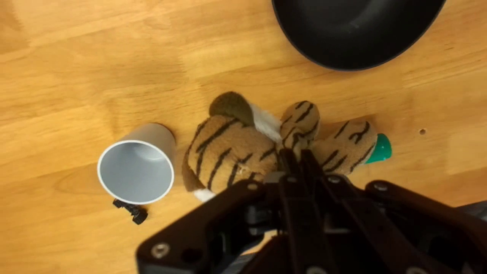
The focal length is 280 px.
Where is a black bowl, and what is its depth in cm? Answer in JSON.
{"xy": [350, 34], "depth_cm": 32.4}
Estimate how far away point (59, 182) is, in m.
0.40
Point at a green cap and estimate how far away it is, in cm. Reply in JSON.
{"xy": [382, 150], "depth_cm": 35.4}
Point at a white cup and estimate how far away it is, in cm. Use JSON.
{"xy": [136, 169], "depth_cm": 35.2}
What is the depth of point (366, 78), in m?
0.36
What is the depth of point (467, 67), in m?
0.36
